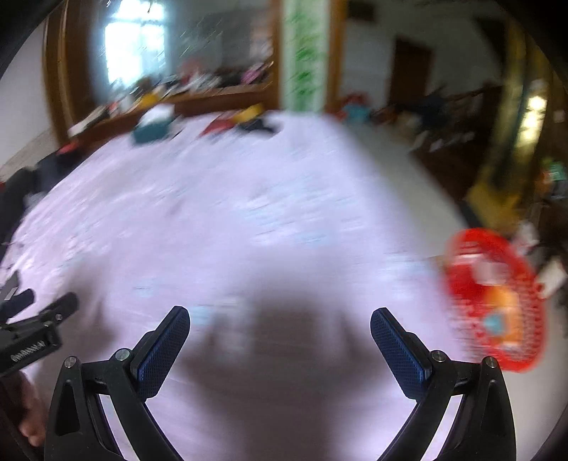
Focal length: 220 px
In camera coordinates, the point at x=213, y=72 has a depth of 75.7 cm.
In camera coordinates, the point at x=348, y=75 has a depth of 307.1 cm.
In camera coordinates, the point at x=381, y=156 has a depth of 228.8 cm.
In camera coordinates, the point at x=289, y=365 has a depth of 15.6 cm.
